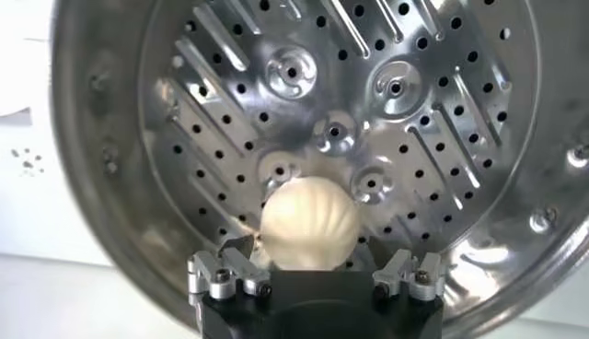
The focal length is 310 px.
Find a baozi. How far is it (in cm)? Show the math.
Position in the image: (309, 226)
Endpoints: (260, 223), (360, 223)
Size in the image = 360 - 260 = 100 px
Actual size ≈ 7.9 cm
Depth = focal length * actual size / size in the image = 310 * 7.9 / 100 = 24.5 cm
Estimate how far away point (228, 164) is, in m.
0.238
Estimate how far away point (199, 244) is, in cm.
25.7
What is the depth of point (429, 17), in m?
0.193
